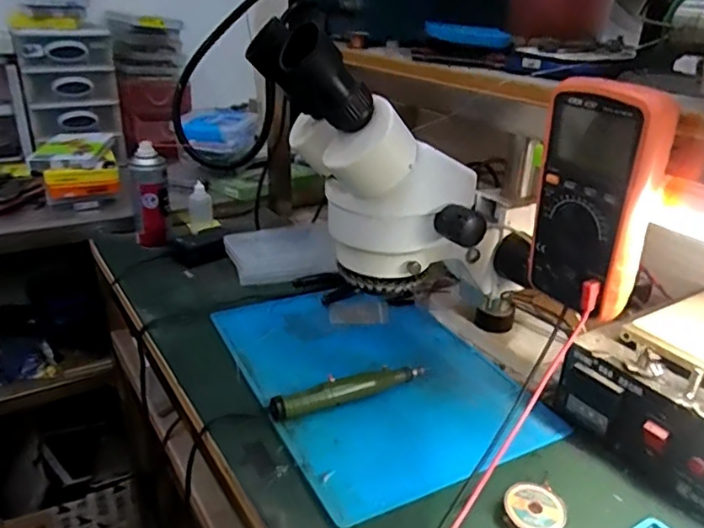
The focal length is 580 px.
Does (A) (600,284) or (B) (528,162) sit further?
(B) (528,162)

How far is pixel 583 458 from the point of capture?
509 millimetres

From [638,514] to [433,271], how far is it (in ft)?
1.246

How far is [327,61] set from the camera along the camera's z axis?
0.386 metres

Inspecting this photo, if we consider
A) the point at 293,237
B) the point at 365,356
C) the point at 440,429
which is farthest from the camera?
the point at 293,237

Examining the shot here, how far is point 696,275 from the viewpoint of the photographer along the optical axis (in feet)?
2.558

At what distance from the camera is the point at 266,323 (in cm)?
68.7

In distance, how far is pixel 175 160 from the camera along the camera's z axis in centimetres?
99.5

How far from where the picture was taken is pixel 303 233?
87.2 centimetres

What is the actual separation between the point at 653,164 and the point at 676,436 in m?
0.214

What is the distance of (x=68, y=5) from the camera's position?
37.70 inches

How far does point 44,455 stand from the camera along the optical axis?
1.212m

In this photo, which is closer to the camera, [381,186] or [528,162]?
[381,186]

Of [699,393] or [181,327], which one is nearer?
[699,393]

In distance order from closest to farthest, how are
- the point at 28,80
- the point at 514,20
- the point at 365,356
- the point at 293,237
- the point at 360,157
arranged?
the point at 360,157
the point at 365,356
the point at 514,20
the point at 293,237
the point at 28,80

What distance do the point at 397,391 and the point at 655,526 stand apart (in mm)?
250

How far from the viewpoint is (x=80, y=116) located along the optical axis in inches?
42.23

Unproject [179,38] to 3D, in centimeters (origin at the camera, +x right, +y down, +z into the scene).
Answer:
(-33.4, -43.8, 113.4)

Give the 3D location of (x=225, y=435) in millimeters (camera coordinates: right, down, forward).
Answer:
(-111, 151, 512)

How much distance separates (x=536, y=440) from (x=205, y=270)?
51.5cm

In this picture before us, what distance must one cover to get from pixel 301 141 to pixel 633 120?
25.5 centimetres

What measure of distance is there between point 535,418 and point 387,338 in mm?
194

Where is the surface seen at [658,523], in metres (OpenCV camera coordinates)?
(0.235, 0.199, 0.436)
